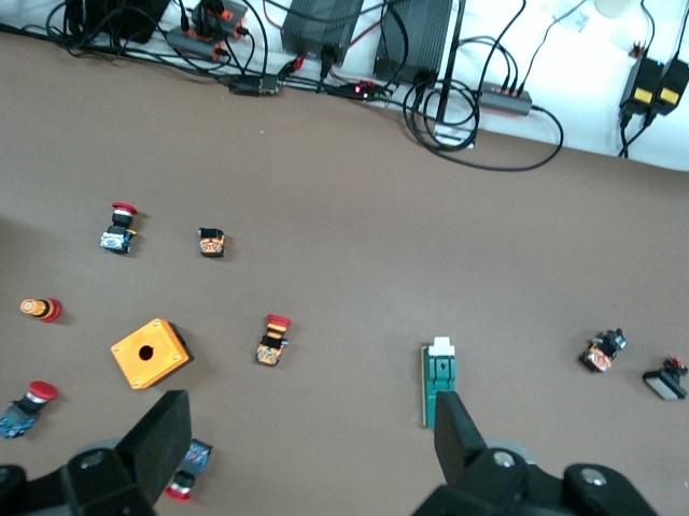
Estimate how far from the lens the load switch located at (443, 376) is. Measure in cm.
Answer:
62.2
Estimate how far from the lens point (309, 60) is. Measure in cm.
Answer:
80.2
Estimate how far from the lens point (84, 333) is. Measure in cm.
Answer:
66.4
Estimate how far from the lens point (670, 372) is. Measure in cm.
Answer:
65.2
